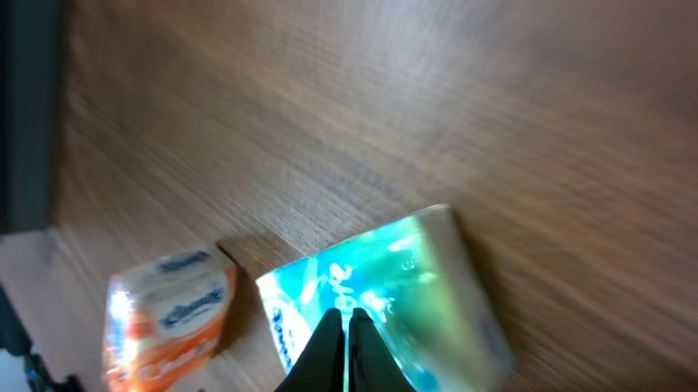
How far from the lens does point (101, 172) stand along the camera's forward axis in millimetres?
242

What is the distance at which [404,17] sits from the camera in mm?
111

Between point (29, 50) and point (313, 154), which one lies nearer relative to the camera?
point (313, 154)

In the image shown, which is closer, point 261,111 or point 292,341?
point 292,341

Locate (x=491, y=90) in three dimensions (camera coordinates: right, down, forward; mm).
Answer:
(42, -30, 100)

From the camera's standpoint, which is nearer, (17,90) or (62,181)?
(17,90)

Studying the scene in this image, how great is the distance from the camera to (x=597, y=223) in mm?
91

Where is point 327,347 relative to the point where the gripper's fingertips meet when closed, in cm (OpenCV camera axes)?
(-0.3, -0.5, -2.5)

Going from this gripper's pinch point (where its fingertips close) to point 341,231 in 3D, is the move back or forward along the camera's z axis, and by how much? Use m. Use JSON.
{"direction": "forward", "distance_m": 0.041}

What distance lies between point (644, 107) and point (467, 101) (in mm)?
41

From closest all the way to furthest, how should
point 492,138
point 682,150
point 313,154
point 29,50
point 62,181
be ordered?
point 682,150 < point 492,138 < point 313,154 < point 29,50 < point 62,181

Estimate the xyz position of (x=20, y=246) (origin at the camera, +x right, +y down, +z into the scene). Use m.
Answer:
(-0.344, 0.055, 0.371)

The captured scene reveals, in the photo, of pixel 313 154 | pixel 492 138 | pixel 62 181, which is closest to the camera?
pixel 492 138

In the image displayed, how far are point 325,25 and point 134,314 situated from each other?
0.431ft

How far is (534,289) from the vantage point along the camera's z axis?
0.331 ft

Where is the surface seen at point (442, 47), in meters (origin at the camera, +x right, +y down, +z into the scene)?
(0.029, -0.045, 0.106)

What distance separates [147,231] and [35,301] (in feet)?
0.88

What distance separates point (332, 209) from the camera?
0.449 ft

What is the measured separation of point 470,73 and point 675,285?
2.90 inches

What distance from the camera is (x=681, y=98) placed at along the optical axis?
79 millimetres

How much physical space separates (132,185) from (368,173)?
0.557 feet

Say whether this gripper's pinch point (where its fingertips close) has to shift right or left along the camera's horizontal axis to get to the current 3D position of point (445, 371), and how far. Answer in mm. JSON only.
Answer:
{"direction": "right", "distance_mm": 25}

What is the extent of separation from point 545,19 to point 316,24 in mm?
76

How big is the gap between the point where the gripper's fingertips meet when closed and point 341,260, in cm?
1.7

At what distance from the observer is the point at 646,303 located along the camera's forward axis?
0.286 ft

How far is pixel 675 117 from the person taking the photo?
0.08 m

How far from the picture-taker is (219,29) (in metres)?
0.16
